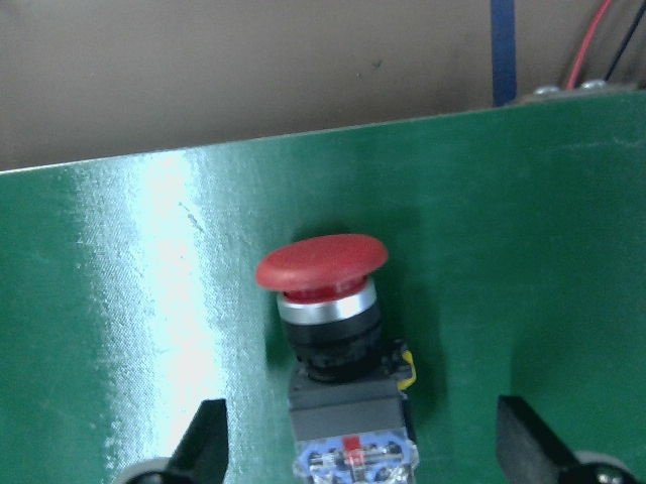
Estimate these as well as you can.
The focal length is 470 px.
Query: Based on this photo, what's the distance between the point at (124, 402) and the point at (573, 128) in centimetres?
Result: 18 cm
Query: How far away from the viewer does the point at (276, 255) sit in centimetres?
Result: 15 cm
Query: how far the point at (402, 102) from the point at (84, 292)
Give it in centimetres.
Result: 16 cm
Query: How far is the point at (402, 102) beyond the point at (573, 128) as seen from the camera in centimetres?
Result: 7 cm
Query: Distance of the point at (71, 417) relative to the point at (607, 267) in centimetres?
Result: 20 cm
